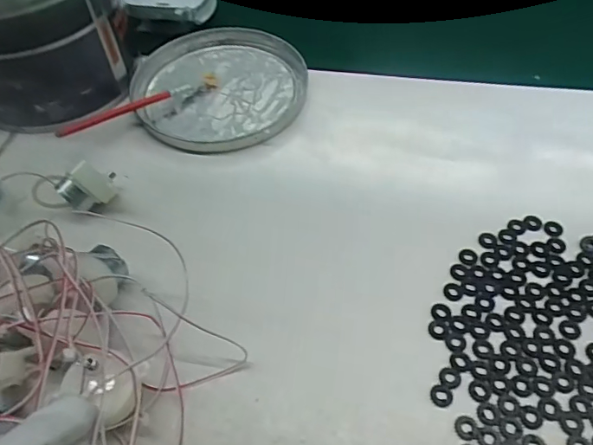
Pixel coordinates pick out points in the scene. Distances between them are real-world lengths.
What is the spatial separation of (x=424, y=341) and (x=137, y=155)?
220 millimetres

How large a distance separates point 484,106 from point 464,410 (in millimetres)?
215

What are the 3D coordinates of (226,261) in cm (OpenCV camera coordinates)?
(-4.0, 2.3, 28.1)

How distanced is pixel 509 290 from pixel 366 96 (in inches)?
6.77

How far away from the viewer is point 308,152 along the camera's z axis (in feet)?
1.106

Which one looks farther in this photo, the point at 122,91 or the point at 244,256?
the point at 122,91

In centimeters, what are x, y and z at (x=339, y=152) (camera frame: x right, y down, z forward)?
(2.9, -4.8, 33.4)

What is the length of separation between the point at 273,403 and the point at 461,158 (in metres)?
0.198

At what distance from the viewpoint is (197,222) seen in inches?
11.74

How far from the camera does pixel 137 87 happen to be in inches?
14.73

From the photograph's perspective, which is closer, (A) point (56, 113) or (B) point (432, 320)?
(B) point (432, 320)

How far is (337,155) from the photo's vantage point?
0.333 meters

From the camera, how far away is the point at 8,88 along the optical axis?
0.325 meters

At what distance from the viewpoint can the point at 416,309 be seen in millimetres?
261

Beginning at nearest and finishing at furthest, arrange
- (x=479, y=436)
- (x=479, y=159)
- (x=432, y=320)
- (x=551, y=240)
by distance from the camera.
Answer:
(x=479, y=436)
(x=432, y=320)
(x=551, y=240)
(x=479, y=159)

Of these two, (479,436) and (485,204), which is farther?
(485,204)

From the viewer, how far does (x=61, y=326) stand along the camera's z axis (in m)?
0.215

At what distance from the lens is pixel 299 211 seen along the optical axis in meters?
0.311

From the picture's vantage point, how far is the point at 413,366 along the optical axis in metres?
0.242

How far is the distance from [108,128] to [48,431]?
0.716 feet

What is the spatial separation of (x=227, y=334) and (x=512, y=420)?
0.140m

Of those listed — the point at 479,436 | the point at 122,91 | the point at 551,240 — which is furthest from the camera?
the point at 122,91

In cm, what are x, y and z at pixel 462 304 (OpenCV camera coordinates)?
(8.9, 4.4, 26.1)
